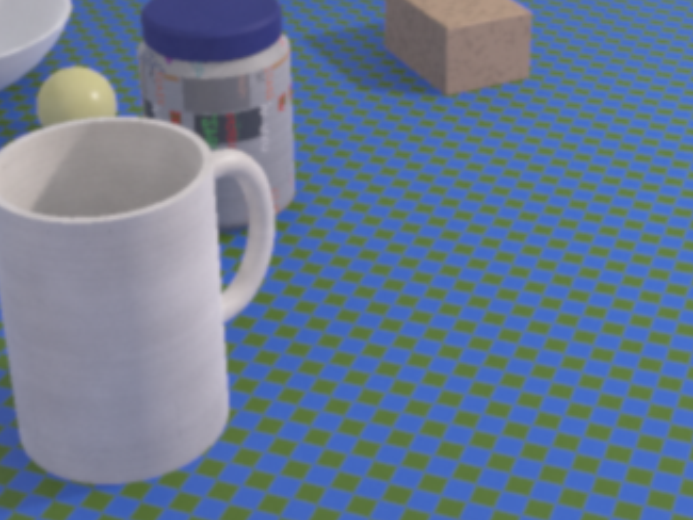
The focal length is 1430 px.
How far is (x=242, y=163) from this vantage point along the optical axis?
0.537 metres

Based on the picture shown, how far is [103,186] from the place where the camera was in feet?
1.770

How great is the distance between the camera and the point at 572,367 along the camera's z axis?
0.570m

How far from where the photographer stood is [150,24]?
0.622 m

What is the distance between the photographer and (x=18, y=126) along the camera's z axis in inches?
30.05
